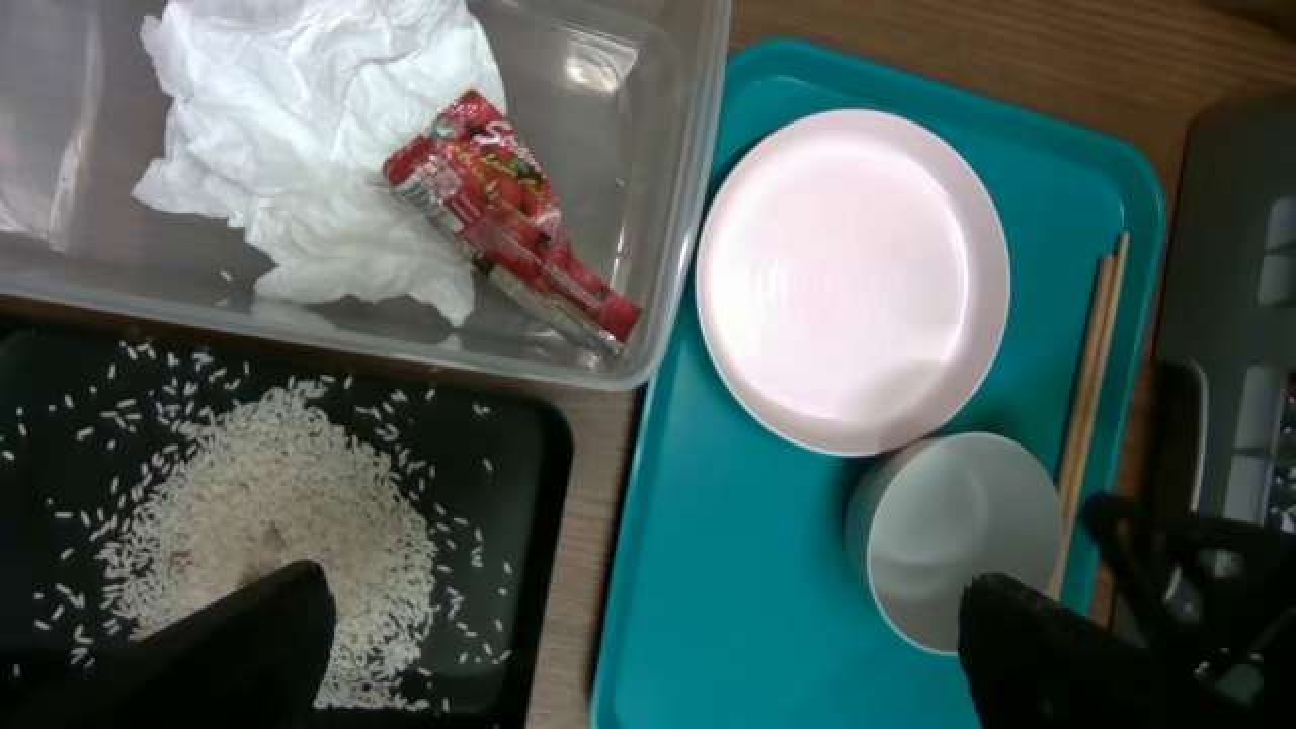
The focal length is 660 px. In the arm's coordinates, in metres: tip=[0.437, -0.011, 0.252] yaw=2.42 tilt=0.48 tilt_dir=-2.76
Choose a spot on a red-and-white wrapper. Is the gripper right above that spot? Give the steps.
Red-and-white wrapper: at (466, 173)
Spot straight below the gripper: (536, 414)
Gap right in the image ≈ -0.034 m
Gap up in the image ≈ 0.113 m
Image right, in the arm's axes = (cos(yaw), sin(yaw)) = (cos(2.42), sin(2.42)) = (-0.751, 0.661)
Image up, in the arm's axes = (-sin(yaw), cos(yaw)) = (-0.661, -0.751)
Move = gap right × image right + gap up × image up = -0.034 × (-0.751, 0.661) + 0.113 × (-0.661, -0.751) = (-0.049, -0.107) m
Goal = tip + move = (0.437, -0.011) + (-0.049, -0.107) = (0.388, -0.118) m
Distance to move = √((-0.049)² + (-0.107)²) = 0.118 m
Lined up (within 0.02 m)? 0.118 ≥ 0.02, so no
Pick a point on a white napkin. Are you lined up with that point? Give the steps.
White napkin: at (308, 82)
Spot straight below the gripper: (536, 414)
Gap right in the image ≈ -0.102 m
Gap up in the image ≈ 0.150 m
Image right, in the arm's axes = (cos(yaw), sin(yaw)) = (cos(2.42), sin(2.42)) = (-0.751, 0.661)
Image up, in the arm's axes = (-sin(yaw), cos(yaw)) = (-0.661, -0.751)
Move = gap right × image right + gap up × image up = -0.102 × (-0.751, 0.661) + 0.150 × (-0.661, -0.751) = (-0.023, -0.180) m
Goal = tip + move = (0.437, -0.011) + (-0.023, -0.180) = (0.414, -0.191) m
Distance to move = √((-0.023)² + (-0.180)²) = 0.181 m
Lined up (within 0.02 m)? 0.181 ≥ 0.02, so no
